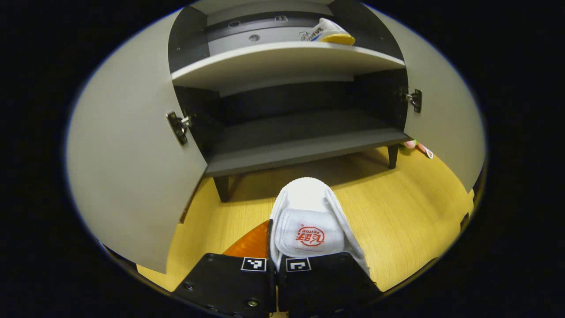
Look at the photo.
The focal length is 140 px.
Checking pixel (x=347, y=92) against pixel (x=208, y=157), the farther from the camera turns out to be pixel (x=347, y=92).
Judging by eye, pixel (x=207, y=164) is 24.5 centimetres from the camera.
From the viewpoint of this photo, pixel (x=361, y=190) is 26.9 centimetres away.
In this image, the depth of pixel (x=200, y=242) is roughly 21.7 centimetres.
The direct distance between pixel (x=347, y=92) and pixel (x=208, y=157) works out to 50.0 centimetres.
The camera is separated from pixel (x=352, y=170) by 32.6 centimetres.
The image puts pixel (x=178, y=210) at a depth of 14.3 centimetres.
Between pixel (x=352, y=170) and pixel (x=200, y=242), the distance is 40.9 centimetres.
